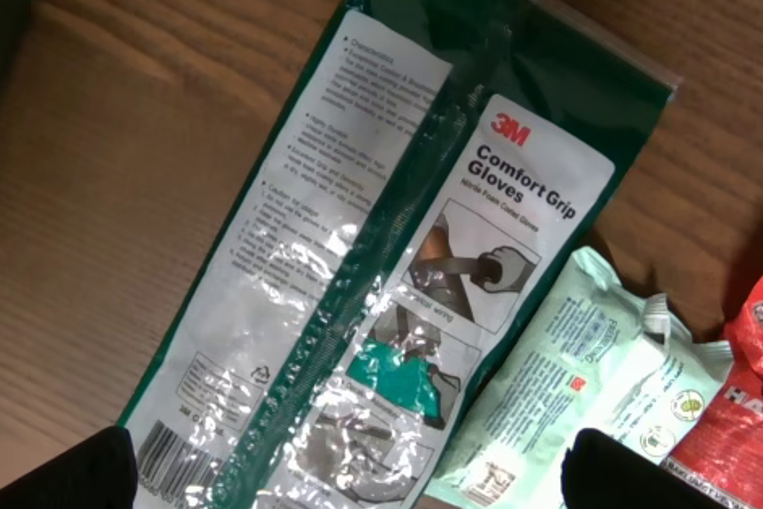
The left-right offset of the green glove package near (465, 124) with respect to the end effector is 2 in to the right.
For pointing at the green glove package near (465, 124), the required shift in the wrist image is up.
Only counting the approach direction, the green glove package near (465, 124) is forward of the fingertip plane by 6 in.
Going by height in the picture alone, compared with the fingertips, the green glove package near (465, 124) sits higher.
